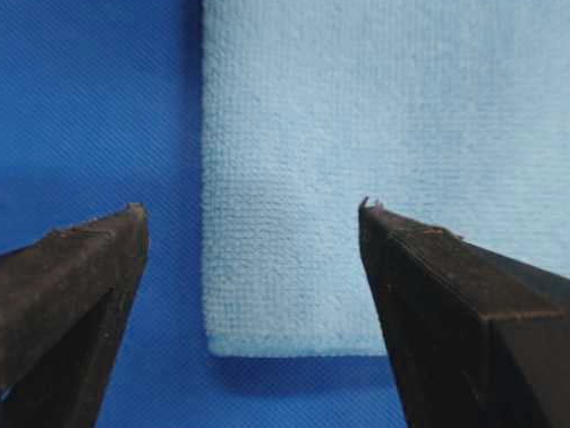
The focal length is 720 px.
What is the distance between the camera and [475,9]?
202mm

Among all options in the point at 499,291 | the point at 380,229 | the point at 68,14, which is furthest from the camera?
the point at 68,14

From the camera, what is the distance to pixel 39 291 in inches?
4.11

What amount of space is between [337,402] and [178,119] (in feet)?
0.292

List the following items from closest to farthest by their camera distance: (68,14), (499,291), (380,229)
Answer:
(499,291) → (380,229) → (68,14)

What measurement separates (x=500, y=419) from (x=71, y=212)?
13.6 cm

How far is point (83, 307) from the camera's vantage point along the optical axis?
0.405ft

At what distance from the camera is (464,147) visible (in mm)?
199

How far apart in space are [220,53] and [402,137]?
55 millimetres

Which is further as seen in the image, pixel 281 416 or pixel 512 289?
pixel 281 416

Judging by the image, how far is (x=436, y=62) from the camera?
0.201 metres

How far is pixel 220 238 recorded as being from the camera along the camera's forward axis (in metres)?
0.189

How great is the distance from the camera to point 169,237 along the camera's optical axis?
197 mm

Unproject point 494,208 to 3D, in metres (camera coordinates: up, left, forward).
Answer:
(0.001, -0.056, 0.197)

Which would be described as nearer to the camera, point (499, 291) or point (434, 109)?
point (499, 291)

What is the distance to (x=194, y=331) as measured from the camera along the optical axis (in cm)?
19.6

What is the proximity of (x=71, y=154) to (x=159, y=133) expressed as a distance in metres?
0.025

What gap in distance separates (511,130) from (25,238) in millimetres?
137

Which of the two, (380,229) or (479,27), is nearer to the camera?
(380,229)

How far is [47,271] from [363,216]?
0.264 ft

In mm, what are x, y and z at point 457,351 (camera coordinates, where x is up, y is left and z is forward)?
(-21, -26, 113)

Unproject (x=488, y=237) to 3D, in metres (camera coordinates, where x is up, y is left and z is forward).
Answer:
(-0.006, -0.055, 0.196)

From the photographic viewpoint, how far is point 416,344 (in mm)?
137
